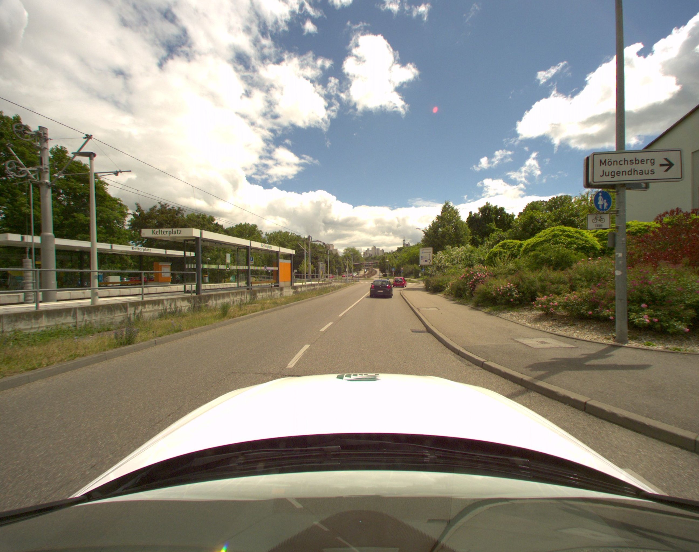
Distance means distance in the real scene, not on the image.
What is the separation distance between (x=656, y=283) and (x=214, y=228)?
168 ft

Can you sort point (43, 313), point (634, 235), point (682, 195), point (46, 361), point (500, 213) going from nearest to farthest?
point (46, 361) → point (43, 313) → point (634, 235) → point (682, 195) → point (500, 213)

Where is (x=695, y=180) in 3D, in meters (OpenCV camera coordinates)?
(25.35, -6.89, 19.41)

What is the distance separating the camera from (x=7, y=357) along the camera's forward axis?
14.2 feet

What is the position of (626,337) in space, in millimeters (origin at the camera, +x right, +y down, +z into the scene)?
(5559, 1277, 5350)

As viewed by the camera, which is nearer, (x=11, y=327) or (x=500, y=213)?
(x=11, y=327)

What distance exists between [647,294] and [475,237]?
35.3 m

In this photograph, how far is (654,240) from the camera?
301 inches

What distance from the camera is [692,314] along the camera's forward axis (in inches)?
219

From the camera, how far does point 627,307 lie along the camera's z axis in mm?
5680

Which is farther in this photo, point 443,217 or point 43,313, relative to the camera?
point 443,217

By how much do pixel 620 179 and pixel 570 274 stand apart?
517 centimetres

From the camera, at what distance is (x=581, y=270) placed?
918 cm

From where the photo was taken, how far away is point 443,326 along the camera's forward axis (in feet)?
25.4

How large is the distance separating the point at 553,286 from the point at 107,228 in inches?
1286

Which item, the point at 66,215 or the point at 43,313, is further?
the point at 66,215

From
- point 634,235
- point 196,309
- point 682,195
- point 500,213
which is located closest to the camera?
point 634,235

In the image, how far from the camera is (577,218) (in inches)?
926

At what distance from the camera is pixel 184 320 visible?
332 inches

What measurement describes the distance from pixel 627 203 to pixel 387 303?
1073 inches

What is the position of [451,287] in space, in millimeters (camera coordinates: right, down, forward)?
(6384, 857, 17255)

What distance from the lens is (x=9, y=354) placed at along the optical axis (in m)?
4.25

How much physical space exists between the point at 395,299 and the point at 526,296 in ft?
31.5
